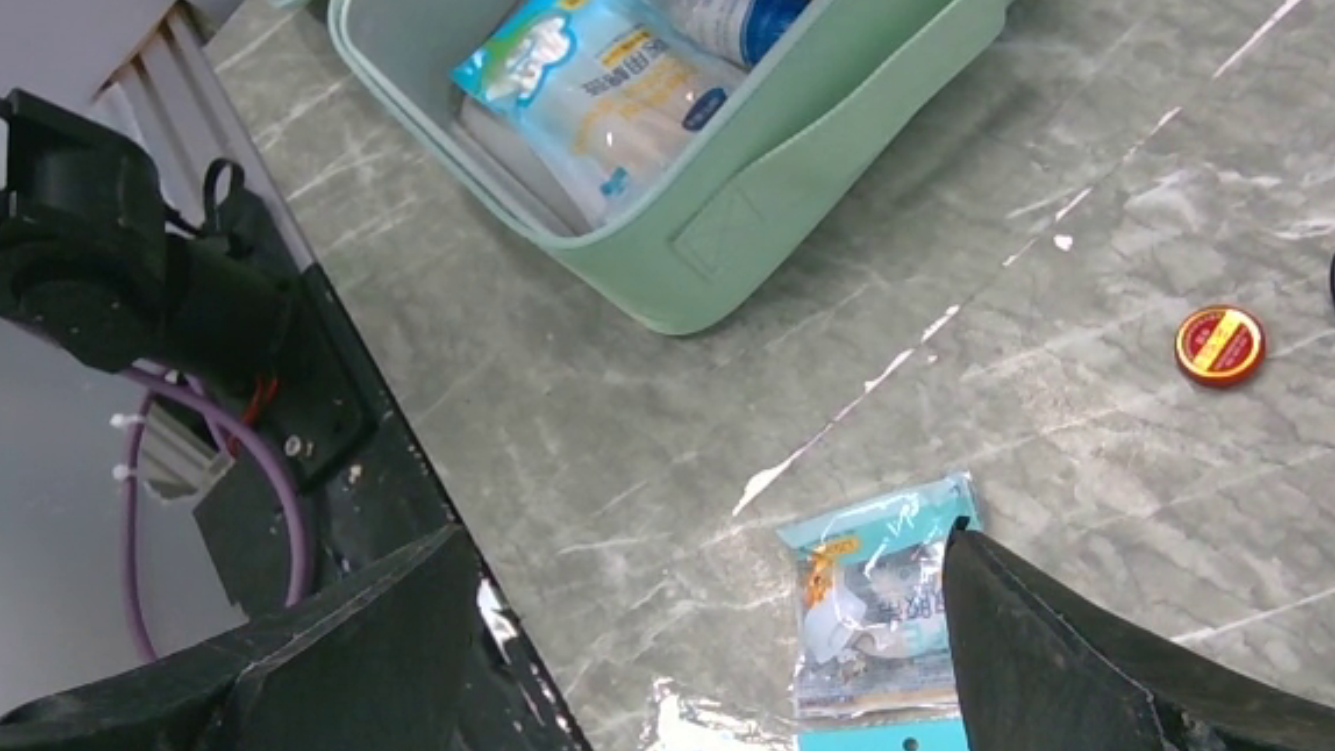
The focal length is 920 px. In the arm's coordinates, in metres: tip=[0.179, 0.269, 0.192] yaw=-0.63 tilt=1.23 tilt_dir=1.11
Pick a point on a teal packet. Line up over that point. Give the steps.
Teal packet: pixel (875, 680)
Going straight down, the gripper lands at: (956, 648)
Gap right in the picture ≈ -0.027 m
Gap up in the picture ≈ -0.011 m
Picture right, in the arm's axes = (cos(yaw), sin(yaw)) = (cos(-0.63), sin(-0.63)) = (0.808, -0.589)
Picture up, in the arm's axes = (-sin(yaw), cos(yaw)) = (0.589, 0.808)
Move = gap right × picture right + gap up × picture up = -0.027 × (0.808, -0.589) + (-0.011) × (0.589, 0.808) = (-0.028, 0.007) m
New position = tip + move = (0.179, 0.269) + (-0.028, 0.007) = (0.151, 0.276) m
Distance to move = √((-0.028)² + 0.007²) = 0.029 m
Lined up before moving (within 0.02 m)? 0.029 ≥ 0.02, so no
